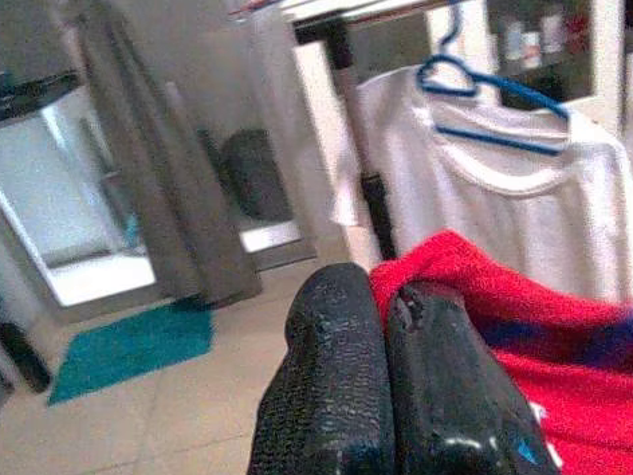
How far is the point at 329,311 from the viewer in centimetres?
7.6

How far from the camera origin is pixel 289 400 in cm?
6.6

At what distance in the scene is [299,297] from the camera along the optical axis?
86 mm

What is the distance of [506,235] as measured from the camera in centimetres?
55.2

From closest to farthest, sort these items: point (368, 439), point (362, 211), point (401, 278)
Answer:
1. point (368, 439)
2. point (401, 278)
3. point (362, 211)

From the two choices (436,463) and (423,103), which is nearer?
(436,463)

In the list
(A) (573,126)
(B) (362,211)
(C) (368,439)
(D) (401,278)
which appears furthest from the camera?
(B) (362,211)

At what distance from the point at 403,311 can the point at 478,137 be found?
48.9cm

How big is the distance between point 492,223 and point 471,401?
0.524 m

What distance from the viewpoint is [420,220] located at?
625 millimetres

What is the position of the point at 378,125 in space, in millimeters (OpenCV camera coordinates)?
(70, -125, 608)

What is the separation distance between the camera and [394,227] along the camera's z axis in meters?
0.642

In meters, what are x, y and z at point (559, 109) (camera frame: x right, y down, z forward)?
(0.206, -0.108, 0.456)

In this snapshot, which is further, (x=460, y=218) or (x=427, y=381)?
(x=460, y=218)

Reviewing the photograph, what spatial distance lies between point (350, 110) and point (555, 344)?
452 millimetres

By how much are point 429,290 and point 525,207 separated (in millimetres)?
470

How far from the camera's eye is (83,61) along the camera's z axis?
1360 millimetres

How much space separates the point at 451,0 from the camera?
48.7 cm

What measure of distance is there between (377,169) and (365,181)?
18 mm

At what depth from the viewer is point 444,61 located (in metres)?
0.521

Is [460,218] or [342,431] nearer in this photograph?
[342,431]

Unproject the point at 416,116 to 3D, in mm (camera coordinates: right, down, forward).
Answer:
(106, -128, 575)
